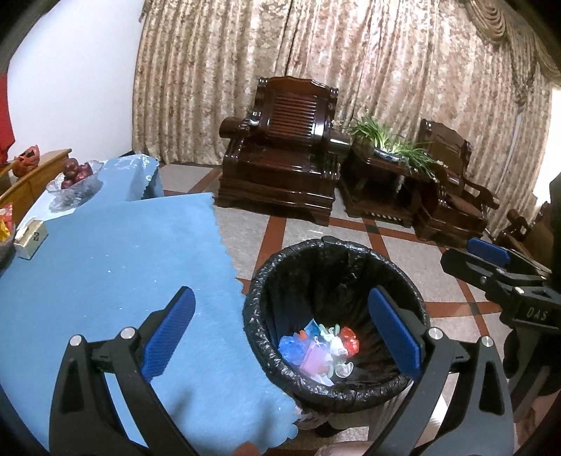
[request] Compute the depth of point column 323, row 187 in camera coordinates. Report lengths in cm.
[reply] 137.4 cm
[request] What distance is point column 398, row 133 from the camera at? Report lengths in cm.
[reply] 174.8 cm
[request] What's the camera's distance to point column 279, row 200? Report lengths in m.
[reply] 1.432 m
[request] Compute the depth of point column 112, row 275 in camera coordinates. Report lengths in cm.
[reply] 32.7 cm
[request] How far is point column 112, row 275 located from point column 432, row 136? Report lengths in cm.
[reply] 243.9 cm
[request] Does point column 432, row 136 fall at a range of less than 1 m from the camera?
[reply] No
